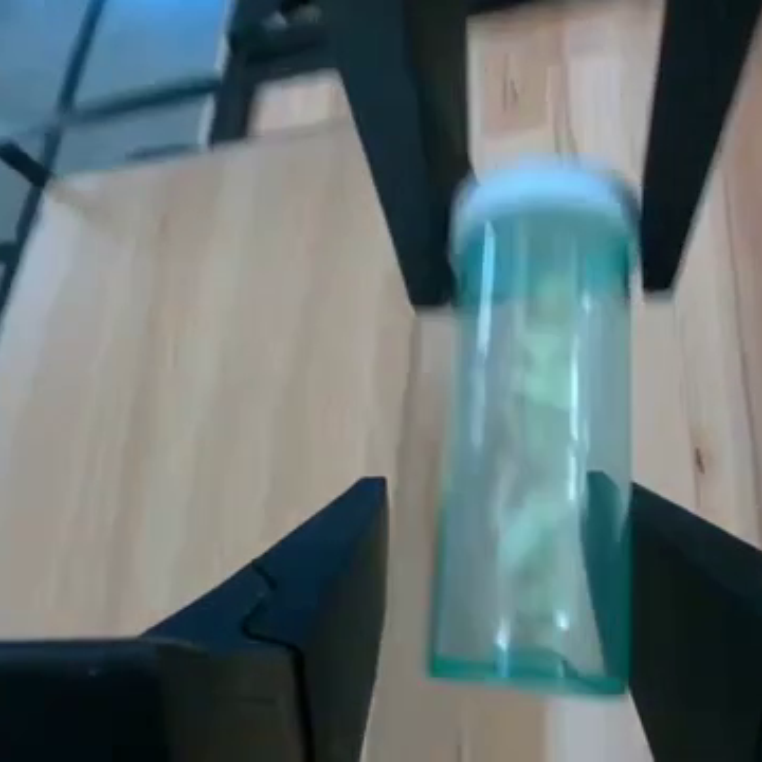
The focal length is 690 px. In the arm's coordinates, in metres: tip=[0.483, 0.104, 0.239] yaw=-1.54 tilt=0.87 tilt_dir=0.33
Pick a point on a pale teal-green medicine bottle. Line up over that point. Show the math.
Pale teal-green medicine bottle: pixel (532, 536)
Spot straight below the gripper: (487, 507)
Offset right in the image: about 0.012 m
Offset up in the image: about -0.012 m
Image right, in the arm's axes = (cos(yaw), sin(yaw)) = (cos(-1.54), sin(-1.54)) = (0.031, -1.000)
Image up, in the arm's axes = (-sin(yaw), cos(yaw)) = (1.000, 0.031)
Move = offset right * image right + offset up * image up = 0.012 * (0.031, -1.000) + (-0.012) * (1.000, 0.031) = (-0.012, -0.012) m
Target = tip + move = (0.483, 0.104) + (-0.012, -0.012) = (0.471, 0.092) m
Distance to move = sqrt((-0.012)^2 + (-0.012)^2) = 0.017 m
Lined up before the move (within 0.02 m)? 0.017 < 0.02, so yes
